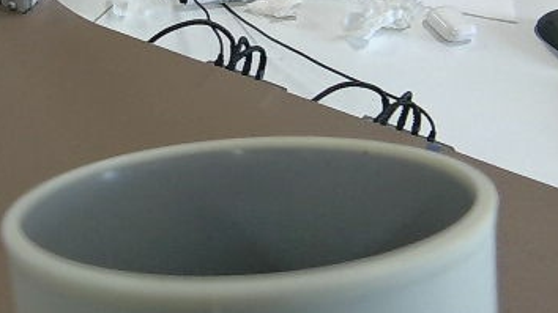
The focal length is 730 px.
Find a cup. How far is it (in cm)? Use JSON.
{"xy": [273, 290], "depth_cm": 10.1}
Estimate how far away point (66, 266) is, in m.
0.109
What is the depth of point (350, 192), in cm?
15.8
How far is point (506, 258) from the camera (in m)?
0.499
